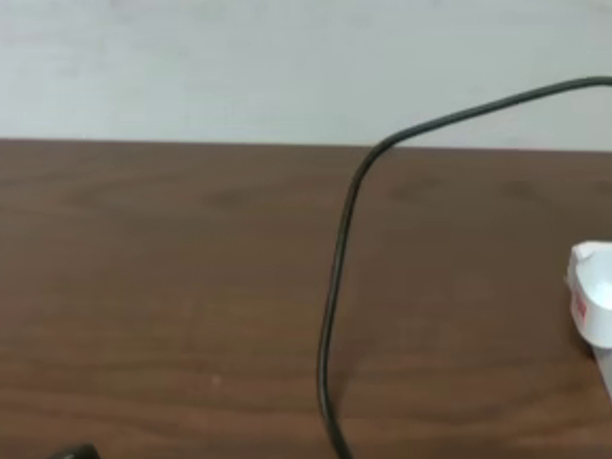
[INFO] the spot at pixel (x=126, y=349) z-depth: 0.391m
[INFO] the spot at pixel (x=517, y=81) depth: 0.572m
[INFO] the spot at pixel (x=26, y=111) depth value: 0.646m
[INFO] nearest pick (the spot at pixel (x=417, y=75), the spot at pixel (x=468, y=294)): the spot at pixel (x=468, y=294)
